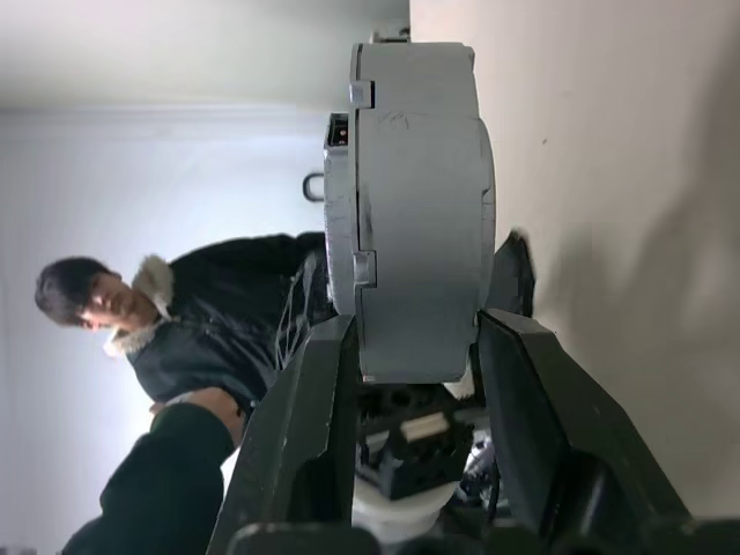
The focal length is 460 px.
### Range to the person at (202, 335)?
A: 18.7 inches B: 39.8 inches C: 8.8 inches
B

### What's the depth to the point at (666, 482)?
A: 2.3 inches B: 1.2 inches
A

### For this image, is the point at (318, 365) less than 6 inches away from the camera?
A: No B: Yes
B

### The person at (202, 335) to the point at (525, 326), how far?
A: 59.1 inches B: 26.8 inches C: 87.7 inches D: 39.8 inches
D

